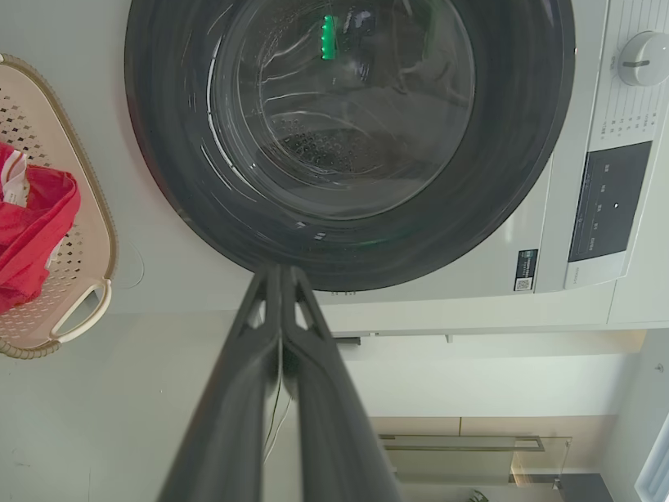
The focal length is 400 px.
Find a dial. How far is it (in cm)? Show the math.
Location: (647, 58)
Edges: (646, 86), (649, 31)
Apparent span = sqrt((649 - 646)^2 + (86 - 31)^2) = 55 px
Actual span ≈ 5.8 cm
Distance = focal length * actual span / apparent span = 400 * 5.8 / 55 = 42.2 cm
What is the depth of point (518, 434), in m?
3.966
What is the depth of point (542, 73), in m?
0.410
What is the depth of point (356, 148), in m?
0.530
